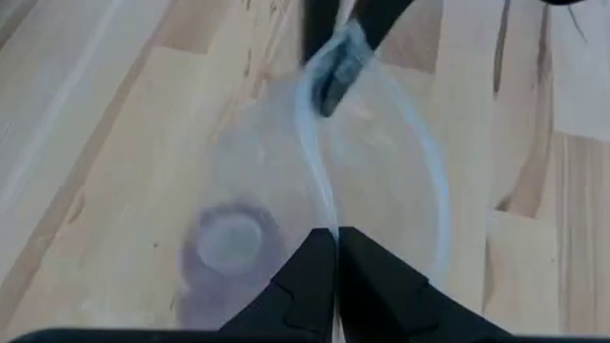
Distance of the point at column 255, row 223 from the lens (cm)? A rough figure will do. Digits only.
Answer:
27
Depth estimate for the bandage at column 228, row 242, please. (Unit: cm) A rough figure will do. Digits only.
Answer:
26
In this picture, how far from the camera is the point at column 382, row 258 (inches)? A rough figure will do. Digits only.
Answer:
3
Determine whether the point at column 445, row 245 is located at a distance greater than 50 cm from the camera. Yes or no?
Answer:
no
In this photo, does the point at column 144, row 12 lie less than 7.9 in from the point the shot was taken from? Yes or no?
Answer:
no
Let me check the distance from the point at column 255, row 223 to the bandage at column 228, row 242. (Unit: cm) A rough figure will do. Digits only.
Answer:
2
